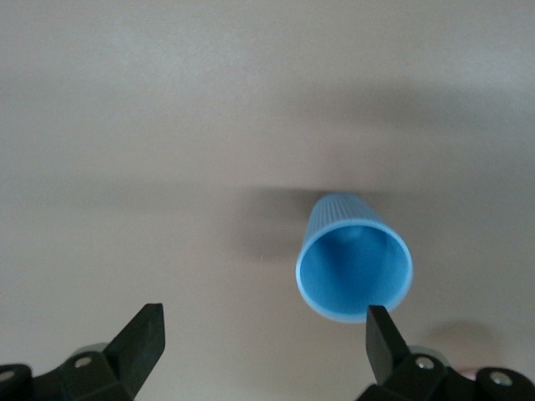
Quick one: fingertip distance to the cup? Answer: About 0.166m straight-line.
